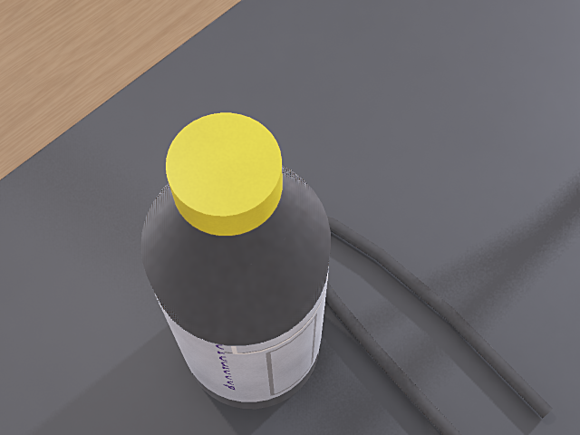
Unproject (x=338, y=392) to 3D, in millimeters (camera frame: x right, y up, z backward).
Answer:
(21, -75, -368)

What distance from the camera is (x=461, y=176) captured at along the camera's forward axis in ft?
1.343

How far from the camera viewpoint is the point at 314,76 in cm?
43.2

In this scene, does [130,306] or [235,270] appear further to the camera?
[130,306]

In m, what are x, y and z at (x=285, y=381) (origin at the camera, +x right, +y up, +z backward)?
(-0.002, -0.064, -0.334)

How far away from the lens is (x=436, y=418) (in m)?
0.356

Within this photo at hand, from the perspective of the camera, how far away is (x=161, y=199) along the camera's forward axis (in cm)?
25.9

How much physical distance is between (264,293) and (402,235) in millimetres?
161

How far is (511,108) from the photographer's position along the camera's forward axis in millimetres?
425

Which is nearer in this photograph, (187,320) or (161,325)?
(187,320)

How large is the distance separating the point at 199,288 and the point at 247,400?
0.114m

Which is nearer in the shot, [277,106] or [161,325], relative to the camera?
[161,325]

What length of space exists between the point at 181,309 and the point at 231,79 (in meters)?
0.201

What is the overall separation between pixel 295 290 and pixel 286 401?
0.125 meters

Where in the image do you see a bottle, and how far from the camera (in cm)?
(238, 261), 23.8 cm

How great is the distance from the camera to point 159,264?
0.835ft

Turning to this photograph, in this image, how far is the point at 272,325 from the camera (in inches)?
10.22

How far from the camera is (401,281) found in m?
0.384
